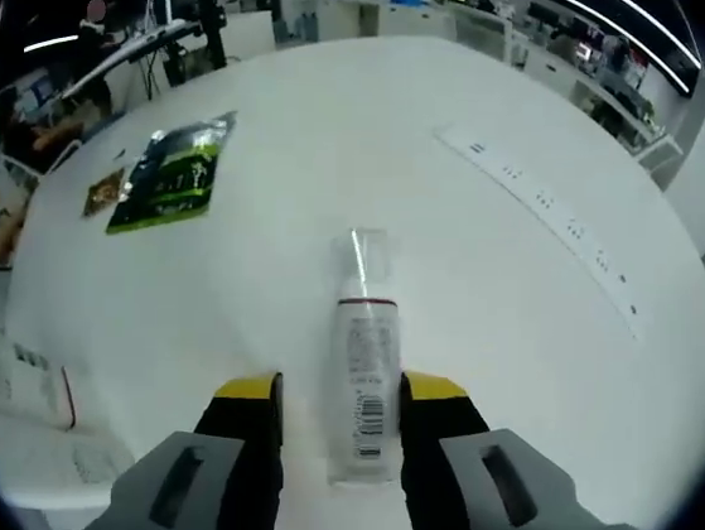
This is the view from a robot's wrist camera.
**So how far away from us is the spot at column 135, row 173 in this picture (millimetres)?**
206

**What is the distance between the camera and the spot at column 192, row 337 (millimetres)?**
131

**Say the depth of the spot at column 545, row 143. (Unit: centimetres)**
26.6

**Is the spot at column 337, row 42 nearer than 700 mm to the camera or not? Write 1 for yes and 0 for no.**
1

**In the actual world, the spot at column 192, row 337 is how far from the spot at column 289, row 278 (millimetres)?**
69

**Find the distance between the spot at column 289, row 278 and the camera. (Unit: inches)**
6.1

